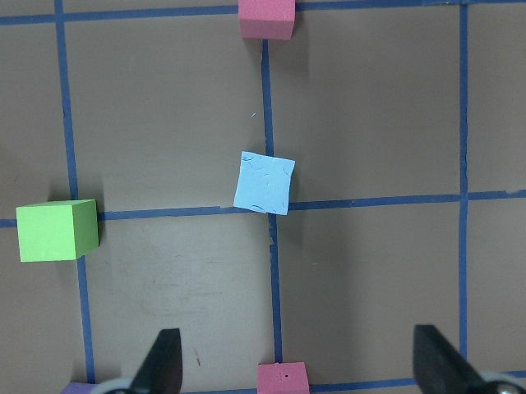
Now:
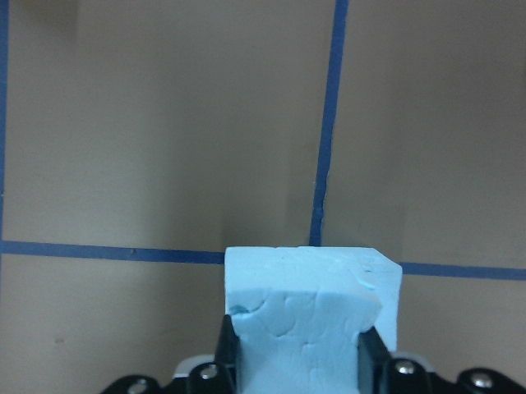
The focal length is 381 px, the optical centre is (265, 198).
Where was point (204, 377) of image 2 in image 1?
on the gripper
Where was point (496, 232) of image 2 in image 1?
out of view
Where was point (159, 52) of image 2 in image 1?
[359, 78]
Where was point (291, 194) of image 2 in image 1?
[445, 155]
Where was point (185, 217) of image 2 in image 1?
[382, 176]
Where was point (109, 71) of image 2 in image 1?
[331, 93]
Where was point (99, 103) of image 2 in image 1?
[326, 114]
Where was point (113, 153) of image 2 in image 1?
[336, 142]
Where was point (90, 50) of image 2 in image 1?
[319, 83]
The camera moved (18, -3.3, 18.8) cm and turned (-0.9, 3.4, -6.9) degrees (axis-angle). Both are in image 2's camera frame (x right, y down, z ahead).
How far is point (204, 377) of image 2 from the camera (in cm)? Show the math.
In image 1: it moves with the camera, so can't triangulate
Estimated depth ≈ 10.6 cm
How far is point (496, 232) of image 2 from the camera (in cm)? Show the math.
In image 1: out of view, so can't triangulate
Estimated depth ≈ 30.8 cm
